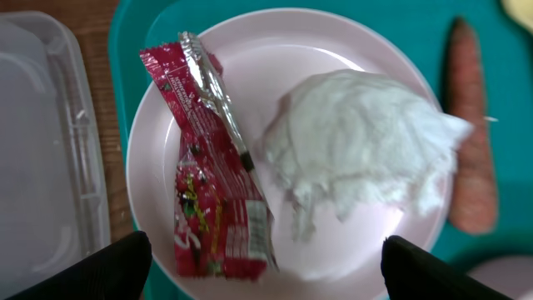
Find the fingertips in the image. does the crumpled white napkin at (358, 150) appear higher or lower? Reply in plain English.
The crumpled white napkin at (358, 150) is higher in the image.

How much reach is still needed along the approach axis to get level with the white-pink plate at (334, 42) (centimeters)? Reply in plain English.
The white-pink plate is 9.7cm ahead.

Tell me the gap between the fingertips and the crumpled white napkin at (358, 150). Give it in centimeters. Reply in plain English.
About 7.4cm from the crumpled white napkin.

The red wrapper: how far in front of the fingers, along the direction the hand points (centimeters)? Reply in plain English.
Estimated 6.0cm.

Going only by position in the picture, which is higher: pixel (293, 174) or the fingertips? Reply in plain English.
Pixel (293, 174) is higher in the picture.

